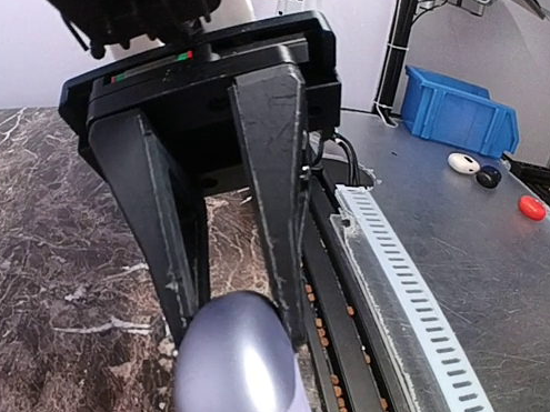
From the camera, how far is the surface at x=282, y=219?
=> 10.2 cm
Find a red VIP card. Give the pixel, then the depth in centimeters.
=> I can't answer that: there isn't a red VIP card in the photo.
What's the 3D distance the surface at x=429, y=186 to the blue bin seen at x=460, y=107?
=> 24.9 cm
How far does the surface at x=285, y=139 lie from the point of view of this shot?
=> 10.5 cm
